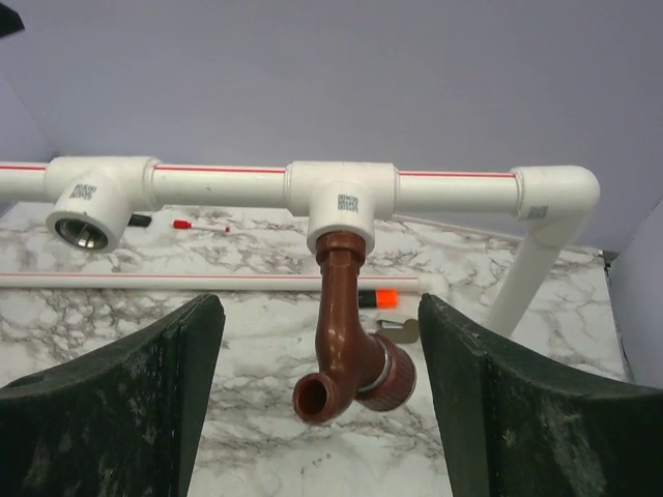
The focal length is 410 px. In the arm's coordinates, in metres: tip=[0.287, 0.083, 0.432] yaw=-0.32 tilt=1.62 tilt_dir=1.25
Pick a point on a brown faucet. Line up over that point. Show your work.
Brown faucet: pixel (365, 370)
Going straight down, the gripper lands at: (322, 358)
Gap right in the picture ≈ 0.019 m
Gap up in the picture ≈ 0.000 m
Picture right, in the arm's axes = (cos(yaw), sin(yaw)) = (cos(-0.32), sin(-0.32)) = (0.949, -0.315)
Picture up, in the arm's axes = (-sin(yaw), cos(yaw)) = (0.315, 0.949)
Move = gap right × picture right + gap up × picture up = 0.019 × (0.949, -0.315) + 0.000 × (0.315, 0.949) = (0.018, -0.006) m
New position = tip + move = (0.287, 0.083) + (0.018, -0.006) = (0.305, 0.077) m
Length of the move = √(0.018² + (-0.006)²) = 0.019 m
Already lined up (within 0.02 m)? 0.019 < 0.02, so yes
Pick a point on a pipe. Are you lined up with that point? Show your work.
Pipe: pixel (425, 192)
Going straight down, the gripper lands at: (322, 358)
Gap right in the picture ≈ 0.057 m
Gap up in the picture ≈ 0.097 m
Picture right, in the arm's axes = (cos(yaw), sin(yaw)) = (cos(-0.32), sin(-0.32)) = (0.949, -0.315)
Picture up, in the arm's axes = (-sin(yaw), cos(yaw)) = (0.315, 0.949)
Move = gap right × picture right + gap up × picture up = 0.057 × (0.949, -0.315) + 0.097 × (0.315, 0.949) = (0.085, 0.074) m
New position = tip + move = (0.287, 0.083) + (0.085, 0.074) = (0.372, 0.157) m
Length of the move = √(0.085² + 0.074²) = 0.113 m
Lined up (within 0.02 m)? 0.113 ≥ 0.02, so no
